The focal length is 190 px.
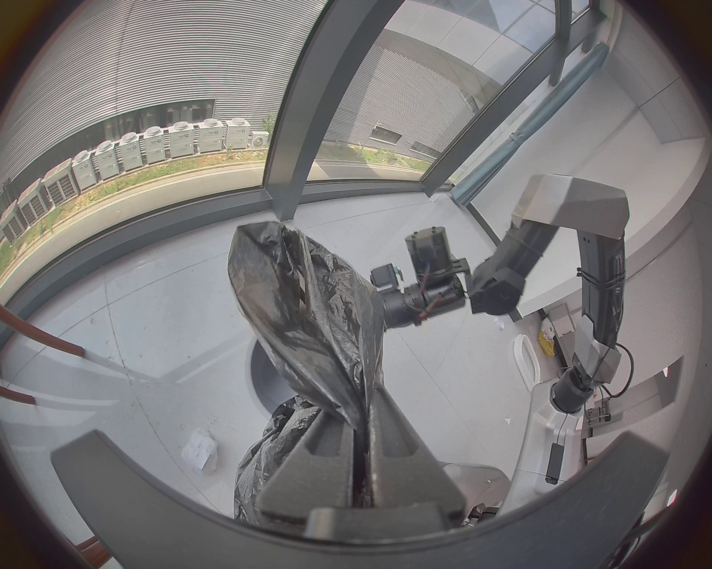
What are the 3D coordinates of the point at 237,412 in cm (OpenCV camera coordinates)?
(-28.9, 31.0, 37.2)

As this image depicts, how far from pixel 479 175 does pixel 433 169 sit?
2.428 ft

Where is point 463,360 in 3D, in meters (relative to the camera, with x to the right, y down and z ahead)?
(0.536, 0.374, 0.846)

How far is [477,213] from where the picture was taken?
216.1 cm

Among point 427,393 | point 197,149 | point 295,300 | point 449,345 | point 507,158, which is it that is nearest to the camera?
point 295,300

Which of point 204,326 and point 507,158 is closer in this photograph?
point 204,326

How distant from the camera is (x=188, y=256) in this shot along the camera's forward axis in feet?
1.548

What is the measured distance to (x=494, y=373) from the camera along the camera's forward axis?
0.937 m

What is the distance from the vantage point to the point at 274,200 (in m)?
0.665

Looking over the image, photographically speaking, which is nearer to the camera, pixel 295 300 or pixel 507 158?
pixel 295 300

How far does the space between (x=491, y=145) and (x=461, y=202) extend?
0.814 m

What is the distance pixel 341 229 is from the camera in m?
0.844

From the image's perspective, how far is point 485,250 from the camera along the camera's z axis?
1.820 m

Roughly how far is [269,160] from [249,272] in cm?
71.3

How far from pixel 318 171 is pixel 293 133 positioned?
0.374m

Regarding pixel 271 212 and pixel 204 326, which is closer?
pixel 204 326

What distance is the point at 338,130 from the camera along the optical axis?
670 mm

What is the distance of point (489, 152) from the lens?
5.444ft

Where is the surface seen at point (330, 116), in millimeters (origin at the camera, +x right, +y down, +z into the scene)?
(-67, -459, 418)

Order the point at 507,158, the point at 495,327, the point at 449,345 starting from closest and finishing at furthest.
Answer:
the point at 449,345 < the point at 495,327 < the point at 507,158

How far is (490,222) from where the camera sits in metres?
2.111

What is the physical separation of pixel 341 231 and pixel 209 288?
22.31 inches

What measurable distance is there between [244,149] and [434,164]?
5.037 ft
